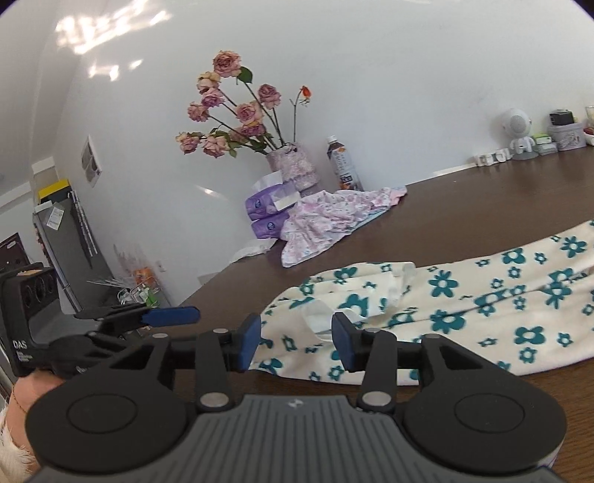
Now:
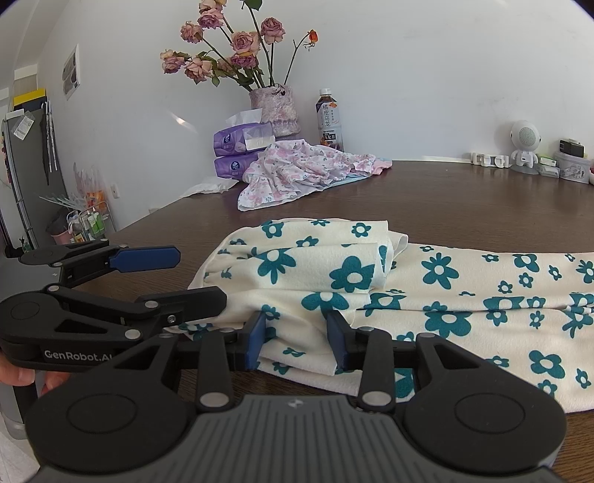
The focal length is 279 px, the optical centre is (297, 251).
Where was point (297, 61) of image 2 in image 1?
[299, 118]
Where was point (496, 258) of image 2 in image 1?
[487, 262]
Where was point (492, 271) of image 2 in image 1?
[485, 273]
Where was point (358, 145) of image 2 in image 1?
[374, 178]
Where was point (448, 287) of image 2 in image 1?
[451, 295]
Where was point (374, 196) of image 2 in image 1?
[394, 228]
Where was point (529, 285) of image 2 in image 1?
[517, 276]
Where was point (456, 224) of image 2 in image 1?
[462, 237]
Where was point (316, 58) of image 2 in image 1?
[316, 111]
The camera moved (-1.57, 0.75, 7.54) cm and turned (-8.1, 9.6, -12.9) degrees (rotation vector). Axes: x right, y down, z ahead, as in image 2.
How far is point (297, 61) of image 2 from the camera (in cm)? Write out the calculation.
In image 1: (299, 118)
Lens distortion: too large to triangulate
Estimated depth ≈ 68.3 cm
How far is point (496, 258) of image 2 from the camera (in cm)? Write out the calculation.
In image 1: (487, 262)
Lens distortion: too large to triangulate
Estimated depth ≈ 18.1 cm
